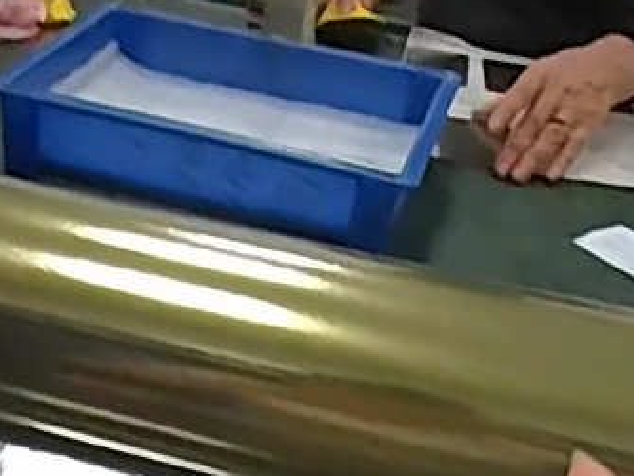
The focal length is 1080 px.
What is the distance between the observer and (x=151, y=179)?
2.383ft

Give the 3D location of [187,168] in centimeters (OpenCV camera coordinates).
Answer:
(-8.7, -4.7, 72.2)

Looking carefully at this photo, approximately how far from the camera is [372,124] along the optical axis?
0.859 meters

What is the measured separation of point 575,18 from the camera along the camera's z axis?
1.169m

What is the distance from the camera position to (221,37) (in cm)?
89.6

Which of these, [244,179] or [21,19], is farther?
[21,19]

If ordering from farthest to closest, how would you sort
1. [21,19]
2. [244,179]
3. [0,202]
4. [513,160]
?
[21,19] → [513,160] → [244,179] → [0,202]

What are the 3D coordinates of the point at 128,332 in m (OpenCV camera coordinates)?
(-0.088, 0.044, 0.501)

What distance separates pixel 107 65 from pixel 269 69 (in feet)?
0.442

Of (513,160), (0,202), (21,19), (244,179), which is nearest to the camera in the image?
(0,202)

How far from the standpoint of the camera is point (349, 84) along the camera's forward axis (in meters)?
0.865

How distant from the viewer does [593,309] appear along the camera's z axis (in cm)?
50.3

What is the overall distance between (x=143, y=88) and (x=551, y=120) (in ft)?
1.061

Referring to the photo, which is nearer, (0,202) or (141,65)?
(0,202)

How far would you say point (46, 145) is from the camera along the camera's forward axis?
730 mm

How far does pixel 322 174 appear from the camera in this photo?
27.63 inches

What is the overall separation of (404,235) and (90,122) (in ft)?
0.757

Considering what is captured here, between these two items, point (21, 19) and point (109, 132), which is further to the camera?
point (21, 19)

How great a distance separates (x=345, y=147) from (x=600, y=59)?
0.746ft

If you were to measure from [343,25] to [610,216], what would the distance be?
13.42 inches

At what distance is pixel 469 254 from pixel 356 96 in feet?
0.594

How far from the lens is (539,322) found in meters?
0.507

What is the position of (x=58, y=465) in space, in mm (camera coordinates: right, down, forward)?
(-145, 127, 595)
